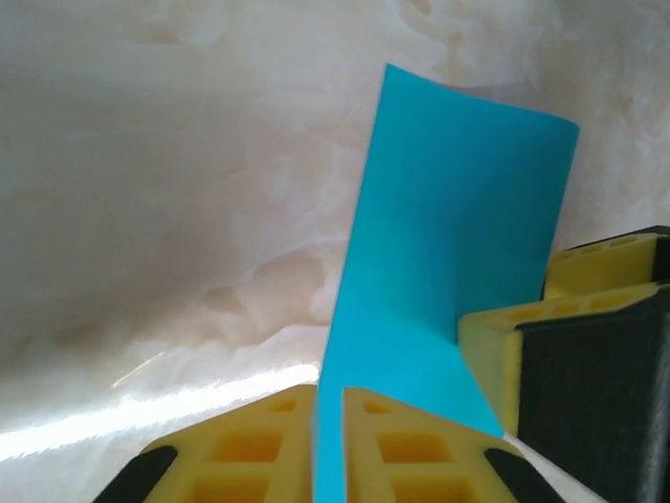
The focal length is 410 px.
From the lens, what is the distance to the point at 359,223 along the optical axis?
0.140 metres

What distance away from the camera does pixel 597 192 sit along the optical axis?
22.0cm

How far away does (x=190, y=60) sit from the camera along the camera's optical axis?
10.3 centimetres

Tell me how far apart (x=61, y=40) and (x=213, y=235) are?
0.181ft

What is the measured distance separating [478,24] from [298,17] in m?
0.076

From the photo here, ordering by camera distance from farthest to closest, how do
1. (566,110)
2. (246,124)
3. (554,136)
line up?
(566,110)
(554,136)
(246,124)

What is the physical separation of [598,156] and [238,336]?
206 mm

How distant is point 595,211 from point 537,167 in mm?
81

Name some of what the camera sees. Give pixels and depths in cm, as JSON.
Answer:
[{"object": "sheet", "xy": [450, 231], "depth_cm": 15.7}]

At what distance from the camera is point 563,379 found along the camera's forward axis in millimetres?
111

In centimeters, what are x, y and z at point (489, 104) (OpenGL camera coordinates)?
(6.3, 5.9, -15.9)

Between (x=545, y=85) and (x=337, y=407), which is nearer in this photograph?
(x=337, y=407)

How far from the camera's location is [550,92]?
0.597ft

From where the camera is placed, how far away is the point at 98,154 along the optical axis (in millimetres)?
96

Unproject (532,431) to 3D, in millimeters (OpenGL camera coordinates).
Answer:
(60, -52, -120)

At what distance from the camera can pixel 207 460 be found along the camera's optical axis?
0.061m

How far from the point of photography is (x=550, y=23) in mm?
173

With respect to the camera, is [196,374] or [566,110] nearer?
[196,374]
